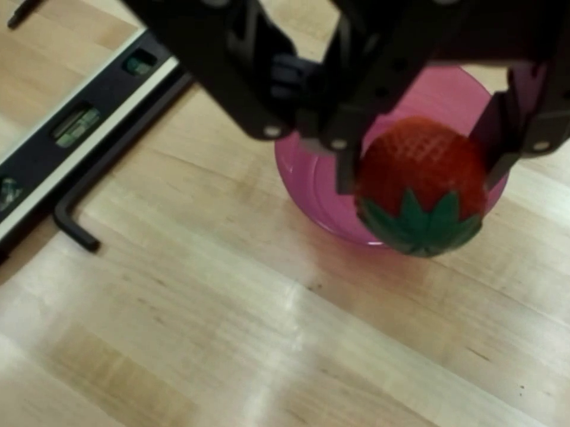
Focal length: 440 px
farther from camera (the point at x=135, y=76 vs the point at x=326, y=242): The point at x=135, y=76
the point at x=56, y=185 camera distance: 281 mm
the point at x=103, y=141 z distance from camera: 290 mm
